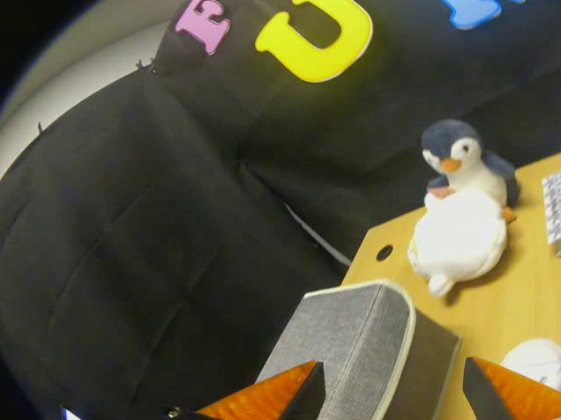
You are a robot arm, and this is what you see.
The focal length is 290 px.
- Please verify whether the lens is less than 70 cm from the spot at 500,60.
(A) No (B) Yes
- B
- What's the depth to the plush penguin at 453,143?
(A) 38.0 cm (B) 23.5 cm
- A
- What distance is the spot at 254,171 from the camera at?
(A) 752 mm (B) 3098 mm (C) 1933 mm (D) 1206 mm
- D
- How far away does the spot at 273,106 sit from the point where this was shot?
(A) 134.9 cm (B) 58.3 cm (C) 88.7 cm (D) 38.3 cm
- C
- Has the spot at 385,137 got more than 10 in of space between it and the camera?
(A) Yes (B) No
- A
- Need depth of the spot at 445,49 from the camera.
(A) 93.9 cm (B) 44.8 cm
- B
